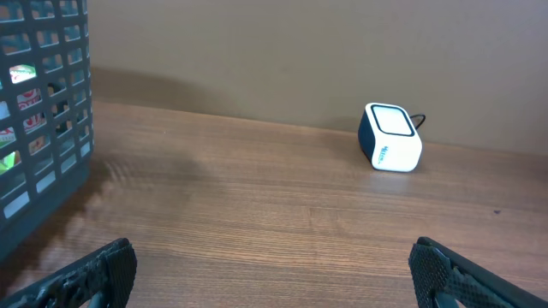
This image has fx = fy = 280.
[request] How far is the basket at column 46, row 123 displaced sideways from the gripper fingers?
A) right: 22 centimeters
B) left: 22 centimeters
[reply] B) left: 22 centimeters
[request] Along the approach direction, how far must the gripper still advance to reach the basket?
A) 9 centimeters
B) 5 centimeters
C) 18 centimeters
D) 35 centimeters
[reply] C) 18 centimeters
